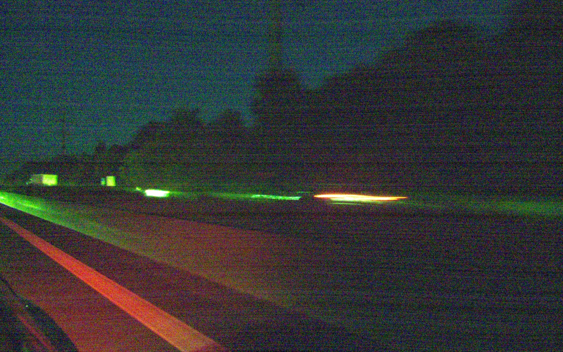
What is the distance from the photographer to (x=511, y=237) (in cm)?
234

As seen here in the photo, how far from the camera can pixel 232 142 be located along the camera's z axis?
47287 millimetres

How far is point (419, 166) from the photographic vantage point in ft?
74.9

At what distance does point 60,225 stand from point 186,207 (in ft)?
18.7

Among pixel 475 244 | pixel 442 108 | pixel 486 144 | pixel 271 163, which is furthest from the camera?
pixel 271 163

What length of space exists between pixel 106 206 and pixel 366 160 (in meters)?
24.7

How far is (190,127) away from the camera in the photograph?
183 ft

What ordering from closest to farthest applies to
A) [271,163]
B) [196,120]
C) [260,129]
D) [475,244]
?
[475,244] < [271,163] < [260,129] < [196,120]

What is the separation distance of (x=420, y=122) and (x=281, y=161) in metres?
16.7

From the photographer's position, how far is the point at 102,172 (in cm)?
7031

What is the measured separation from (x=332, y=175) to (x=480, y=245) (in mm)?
27059

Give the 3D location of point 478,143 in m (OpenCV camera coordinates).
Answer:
(14.93, -2.31, 21.71)

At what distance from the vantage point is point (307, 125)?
119ft

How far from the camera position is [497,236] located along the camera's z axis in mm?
2391

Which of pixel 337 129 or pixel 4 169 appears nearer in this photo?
pixel 337 129

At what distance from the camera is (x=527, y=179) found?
1855 cm

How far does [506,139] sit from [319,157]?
17870 mm

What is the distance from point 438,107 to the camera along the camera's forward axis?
2476 cm

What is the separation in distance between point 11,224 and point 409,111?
94.1 ft

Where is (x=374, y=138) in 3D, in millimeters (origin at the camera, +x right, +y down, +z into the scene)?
(10459, -3791, 31467)

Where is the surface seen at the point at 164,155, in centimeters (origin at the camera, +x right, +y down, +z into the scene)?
(-2112, -350, 5480)

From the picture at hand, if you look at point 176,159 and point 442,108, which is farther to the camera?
point 176,159

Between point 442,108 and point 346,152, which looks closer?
point 442,108
